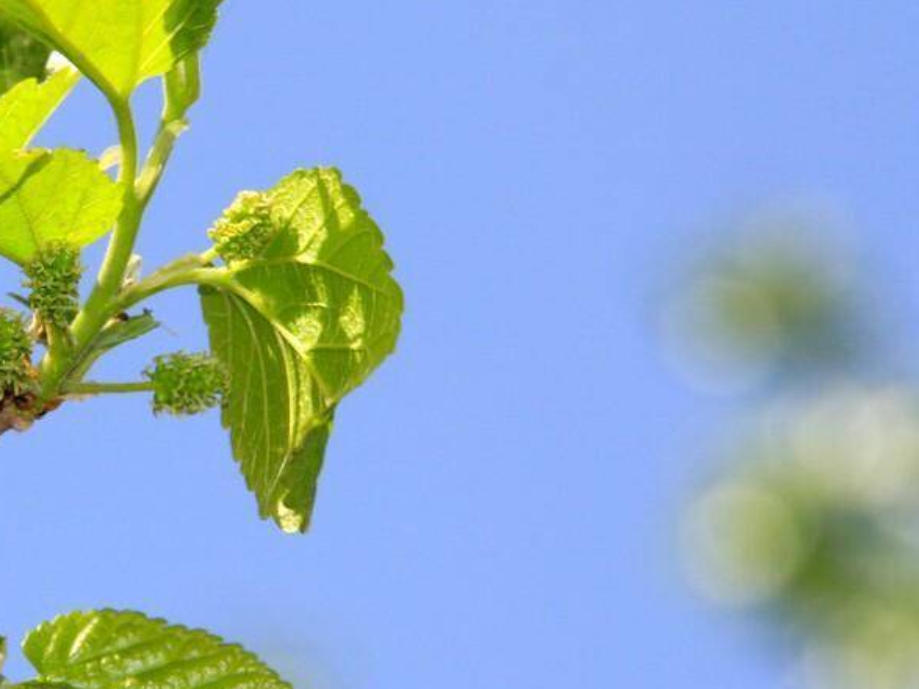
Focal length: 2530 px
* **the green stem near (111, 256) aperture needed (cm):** 0.3
